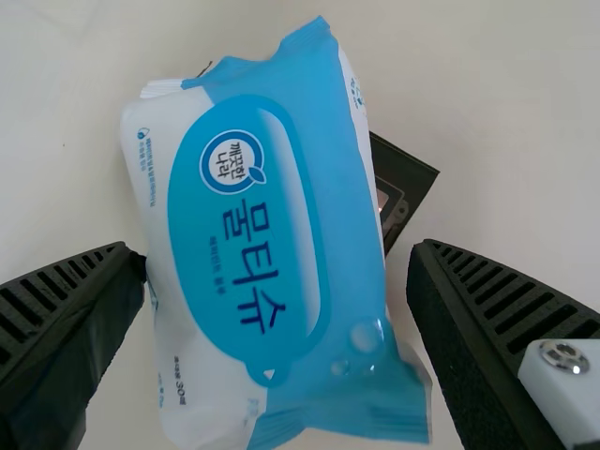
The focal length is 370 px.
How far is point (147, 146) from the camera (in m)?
0.115
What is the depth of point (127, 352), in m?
0.165
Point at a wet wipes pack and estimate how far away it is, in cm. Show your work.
Position in the image: (248, 154)
Edge pixels: (148, 276), (380, 227)
Size in the image = sqrt((380 - 148)^2 + (276 - 227)^2) = 237 px
True size: about 7.3 cm
Distance = focal length * true size / size in the image = 370 * 7.3 / 237 = 11.4 cm
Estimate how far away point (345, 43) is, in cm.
15.5
